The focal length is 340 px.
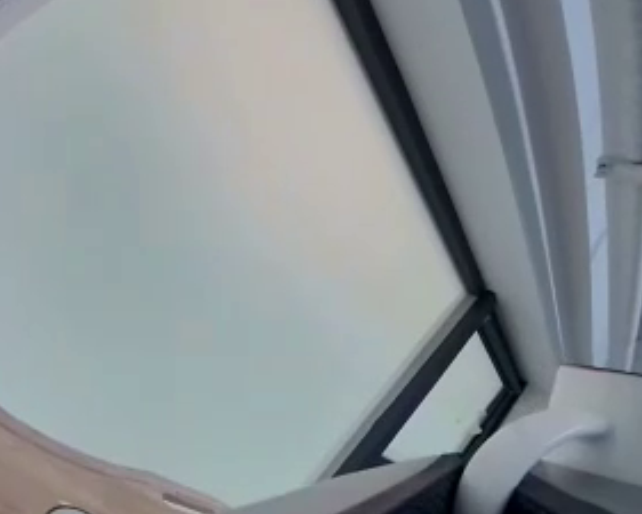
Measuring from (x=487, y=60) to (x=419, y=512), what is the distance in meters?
0.888

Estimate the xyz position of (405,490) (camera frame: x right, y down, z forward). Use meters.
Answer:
(0.017, 0.058, 0.074)

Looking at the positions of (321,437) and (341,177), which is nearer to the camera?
(341,177)

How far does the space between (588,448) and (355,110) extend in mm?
1015

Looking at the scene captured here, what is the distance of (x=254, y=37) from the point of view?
81.3 centimetres

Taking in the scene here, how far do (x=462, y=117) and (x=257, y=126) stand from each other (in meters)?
0.518

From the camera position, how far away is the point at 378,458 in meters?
1.294

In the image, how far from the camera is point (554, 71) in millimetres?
710

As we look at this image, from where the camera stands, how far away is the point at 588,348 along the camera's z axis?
1.267m

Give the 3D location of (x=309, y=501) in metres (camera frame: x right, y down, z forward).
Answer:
(-0.007, 0.057, 0.075)

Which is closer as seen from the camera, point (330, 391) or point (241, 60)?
point (241, 60)

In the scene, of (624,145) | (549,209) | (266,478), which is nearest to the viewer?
(624,145)

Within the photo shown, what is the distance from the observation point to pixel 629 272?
0.883 m

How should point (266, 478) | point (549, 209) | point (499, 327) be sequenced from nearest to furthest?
point (549, 209) < point (266, 478) < point (499, 327)

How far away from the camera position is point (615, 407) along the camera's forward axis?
0.219ft

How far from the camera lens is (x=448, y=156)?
99.3cm

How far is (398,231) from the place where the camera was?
3.742 feet

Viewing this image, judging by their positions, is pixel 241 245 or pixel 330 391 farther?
pixel 330 391

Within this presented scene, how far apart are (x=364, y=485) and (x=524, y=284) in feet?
4.123

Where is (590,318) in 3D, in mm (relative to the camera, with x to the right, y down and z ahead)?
(1131, 261, 1160)

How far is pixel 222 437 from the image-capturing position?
1000 millimetres

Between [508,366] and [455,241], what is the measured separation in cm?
91.9

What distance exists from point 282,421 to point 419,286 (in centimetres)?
66.0
